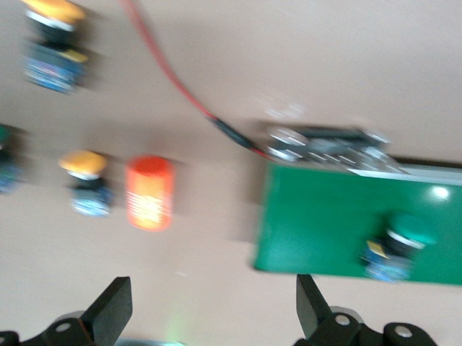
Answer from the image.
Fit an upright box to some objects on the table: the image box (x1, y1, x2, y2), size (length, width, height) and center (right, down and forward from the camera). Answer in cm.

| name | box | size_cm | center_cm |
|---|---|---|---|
| orange pill bottle | [126, 156, 174, 231] | [8.4, 6.5, 4.4] | [-10.4, 2.2, 34.4] |
| small bottle with orange cap | [59, 150, 113, 216] | [7.7, 4.7, 3.2] | [-17.5, 1.2, 34.6] |

